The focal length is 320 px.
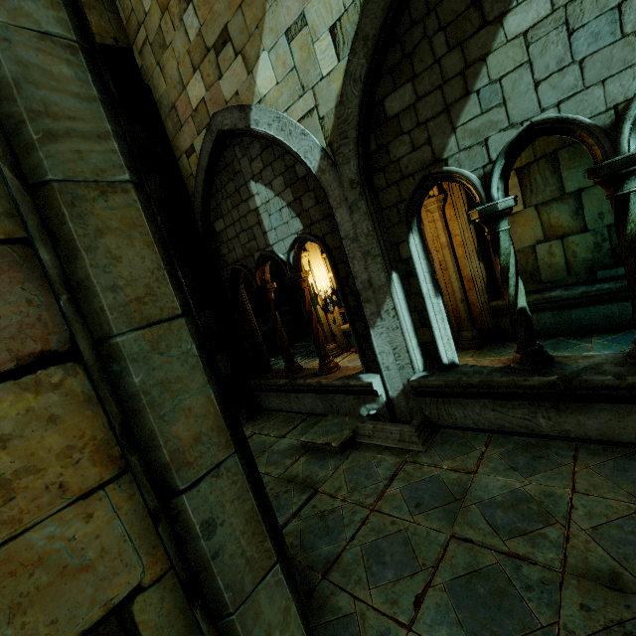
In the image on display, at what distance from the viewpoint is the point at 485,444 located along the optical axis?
3.69 meters

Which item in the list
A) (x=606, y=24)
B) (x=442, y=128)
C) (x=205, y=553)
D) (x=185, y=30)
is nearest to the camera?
(x=205, y=553)

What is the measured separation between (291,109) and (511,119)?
9.30ft

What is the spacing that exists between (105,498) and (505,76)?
14.7 ft

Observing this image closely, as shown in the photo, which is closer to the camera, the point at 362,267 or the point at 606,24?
the point at 606,24

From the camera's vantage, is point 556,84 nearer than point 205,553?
No

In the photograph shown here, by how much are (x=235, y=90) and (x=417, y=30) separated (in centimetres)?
299

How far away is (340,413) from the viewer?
550 cm

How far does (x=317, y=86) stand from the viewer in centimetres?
412

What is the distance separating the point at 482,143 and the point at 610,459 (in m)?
3.29

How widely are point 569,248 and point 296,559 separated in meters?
6.70

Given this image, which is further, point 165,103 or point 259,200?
point 165,103

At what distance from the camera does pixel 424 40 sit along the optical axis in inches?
129

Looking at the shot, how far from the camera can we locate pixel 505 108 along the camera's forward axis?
9.96 ft

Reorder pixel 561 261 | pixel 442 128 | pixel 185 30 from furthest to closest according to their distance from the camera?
pixel 561 261, pixel 185 30, pixel 442 128

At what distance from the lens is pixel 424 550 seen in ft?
8.87

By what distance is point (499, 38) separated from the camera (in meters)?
2.90

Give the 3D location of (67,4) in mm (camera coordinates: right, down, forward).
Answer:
(-1428, -1784, 1810)

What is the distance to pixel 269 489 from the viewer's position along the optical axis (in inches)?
164

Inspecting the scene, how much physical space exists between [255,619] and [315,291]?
7.77 meters

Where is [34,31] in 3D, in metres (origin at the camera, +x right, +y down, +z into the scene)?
(-1.48, -1.49, 1.66)

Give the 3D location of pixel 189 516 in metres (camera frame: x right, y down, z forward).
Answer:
(-0.76, 1.16, 1.87)

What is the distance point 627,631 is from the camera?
1.80 m
